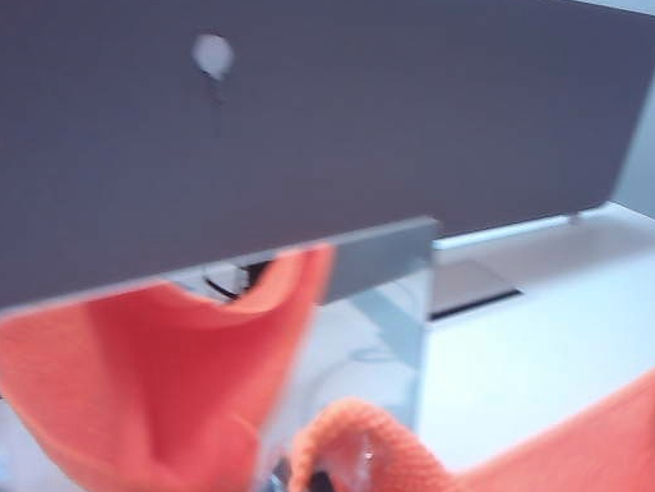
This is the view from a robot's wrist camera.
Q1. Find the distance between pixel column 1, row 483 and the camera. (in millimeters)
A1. 377 millimeters

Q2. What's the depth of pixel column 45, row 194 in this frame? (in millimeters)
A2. 486 millimeters

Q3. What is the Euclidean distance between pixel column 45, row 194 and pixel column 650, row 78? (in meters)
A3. 0.921 meters

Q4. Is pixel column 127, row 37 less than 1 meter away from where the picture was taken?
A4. Yes

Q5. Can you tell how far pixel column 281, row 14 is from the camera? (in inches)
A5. 21.4 inches

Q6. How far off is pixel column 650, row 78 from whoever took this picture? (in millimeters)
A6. 944 millimeters

